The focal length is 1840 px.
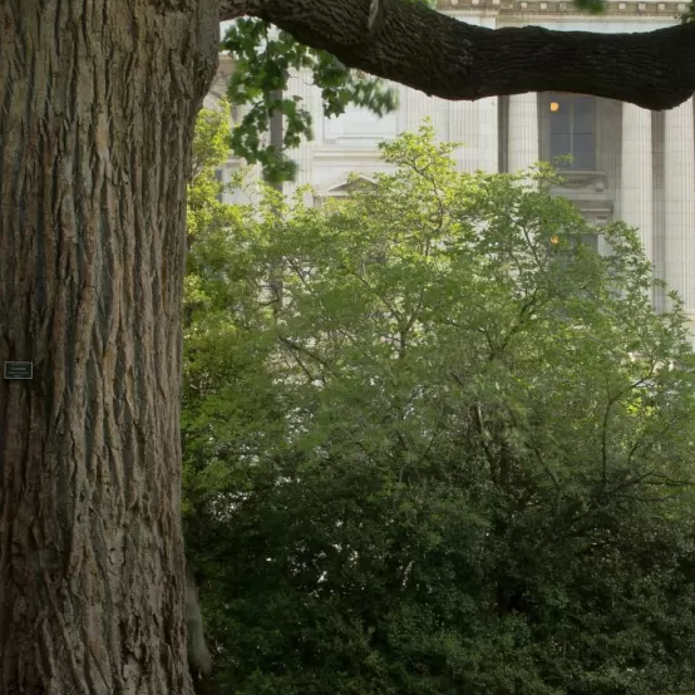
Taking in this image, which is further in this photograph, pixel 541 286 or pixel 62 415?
pixel 541 286

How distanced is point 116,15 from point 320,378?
20672 millimetres

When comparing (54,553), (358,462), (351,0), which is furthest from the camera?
(358,462)

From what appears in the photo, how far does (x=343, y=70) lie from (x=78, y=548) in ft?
18.8

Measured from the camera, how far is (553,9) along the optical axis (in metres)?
61.1

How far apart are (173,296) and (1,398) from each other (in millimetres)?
943

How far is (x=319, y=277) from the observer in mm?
28981

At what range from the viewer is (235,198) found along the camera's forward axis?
53785 millimetres

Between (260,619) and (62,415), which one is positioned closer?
(62,415)

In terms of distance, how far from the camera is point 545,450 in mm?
27579

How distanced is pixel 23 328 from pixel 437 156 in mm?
26532

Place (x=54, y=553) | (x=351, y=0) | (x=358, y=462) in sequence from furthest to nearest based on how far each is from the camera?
(x=358, y=462), (x=351, y=0), (x=54, y=553)

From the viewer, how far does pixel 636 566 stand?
2828 centimetres

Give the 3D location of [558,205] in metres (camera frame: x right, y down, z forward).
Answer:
(3.32, -2.23, 29.07)

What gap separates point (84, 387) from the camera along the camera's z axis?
24.5ft

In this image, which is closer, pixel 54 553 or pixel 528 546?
pixel 54 553

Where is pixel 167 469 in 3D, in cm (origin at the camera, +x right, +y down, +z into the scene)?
(-75, 51, 768)

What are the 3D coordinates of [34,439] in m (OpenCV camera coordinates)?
(-1.25, 0.37, 7.36)

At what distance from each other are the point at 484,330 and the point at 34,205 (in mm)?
20248

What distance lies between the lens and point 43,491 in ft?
24.0

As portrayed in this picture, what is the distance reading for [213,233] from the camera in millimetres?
30389

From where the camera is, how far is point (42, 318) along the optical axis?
7.48 metres

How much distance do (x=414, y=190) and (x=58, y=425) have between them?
2515 centimetres
